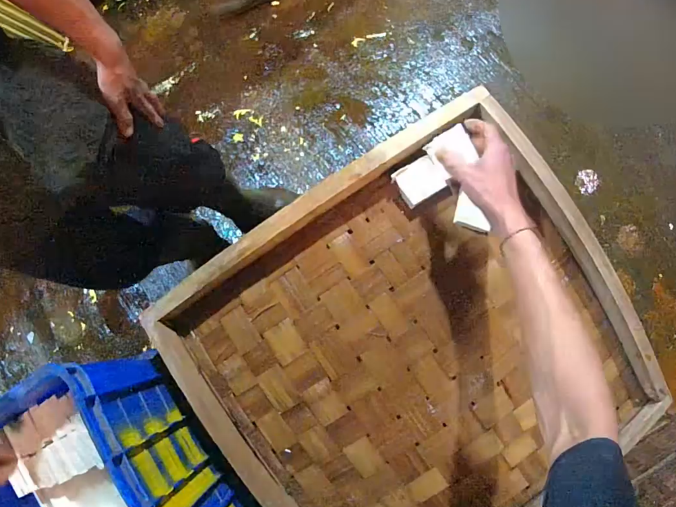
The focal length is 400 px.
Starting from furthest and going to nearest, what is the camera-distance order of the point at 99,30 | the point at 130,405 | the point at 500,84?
the point at 500,84, the point at 130,405, the point at 99,30

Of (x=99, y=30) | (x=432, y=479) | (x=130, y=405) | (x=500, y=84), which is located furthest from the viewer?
(x=500, y=84)

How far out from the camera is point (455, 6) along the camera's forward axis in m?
1.225

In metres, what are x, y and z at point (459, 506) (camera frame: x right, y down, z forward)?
(0.183, 0.371, 0.484)

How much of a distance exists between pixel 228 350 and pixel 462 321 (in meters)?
0.331

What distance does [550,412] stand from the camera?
0.301 metres

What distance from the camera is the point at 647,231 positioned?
104.4 cm

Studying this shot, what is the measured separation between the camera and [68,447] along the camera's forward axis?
0.415 m

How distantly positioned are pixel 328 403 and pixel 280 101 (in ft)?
3.217

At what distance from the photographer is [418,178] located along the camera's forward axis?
53.4 centimetres

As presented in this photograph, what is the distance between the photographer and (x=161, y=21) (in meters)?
1.291

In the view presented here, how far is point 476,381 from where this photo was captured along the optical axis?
510 mm

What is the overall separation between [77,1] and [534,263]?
0.609 metres

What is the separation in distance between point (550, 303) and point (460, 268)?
0.666 feet

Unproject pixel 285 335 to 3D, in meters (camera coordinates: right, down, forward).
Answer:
(-0.072, 0.112, 0.539)

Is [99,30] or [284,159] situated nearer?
[99,30]

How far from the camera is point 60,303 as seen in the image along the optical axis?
115.7 cm

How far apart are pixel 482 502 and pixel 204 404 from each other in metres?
0.434

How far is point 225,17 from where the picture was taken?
4.117 feet

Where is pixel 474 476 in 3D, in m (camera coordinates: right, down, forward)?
(0.202, 0.320, 0.488)

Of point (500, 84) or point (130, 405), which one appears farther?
point (500, 84)

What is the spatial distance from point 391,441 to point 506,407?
6.77 inches
